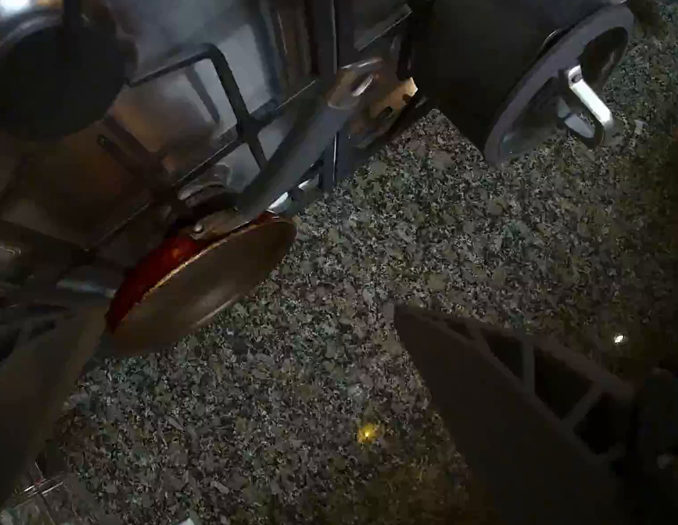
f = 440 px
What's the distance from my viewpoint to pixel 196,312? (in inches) approx. 18.0 inches
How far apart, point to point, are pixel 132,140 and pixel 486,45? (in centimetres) approx. 25.7 centimetres
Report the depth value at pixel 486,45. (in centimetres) approx. 30.9 centimetres
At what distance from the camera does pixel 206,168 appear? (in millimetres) approx. 312 millimetres
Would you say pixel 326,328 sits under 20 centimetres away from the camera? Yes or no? no
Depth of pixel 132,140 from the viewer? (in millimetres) approx. 236 millimetres
